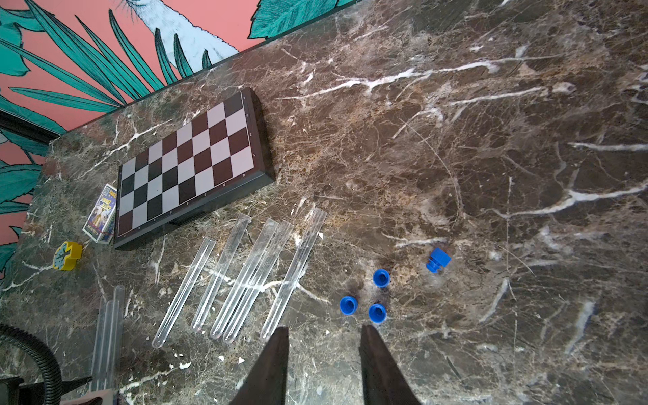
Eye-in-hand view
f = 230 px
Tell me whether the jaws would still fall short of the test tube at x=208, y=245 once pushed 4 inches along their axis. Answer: yes
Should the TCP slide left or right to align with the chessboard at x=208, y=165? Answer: left
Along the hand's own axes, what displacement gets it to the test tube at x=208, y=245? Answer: left 6.4 inches, down 4.0 inches, forward 8.0 inches
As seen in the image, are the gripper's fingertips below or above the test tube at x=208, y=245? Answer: below
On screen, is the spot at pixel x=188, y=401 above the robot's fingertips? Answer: no
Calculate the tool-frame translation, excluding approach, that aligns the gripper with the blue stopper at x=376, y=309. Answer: right 2.1 inches, down 3.6 inches
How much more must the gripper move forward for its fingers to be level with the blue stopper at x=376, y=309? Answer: 3.7 inches
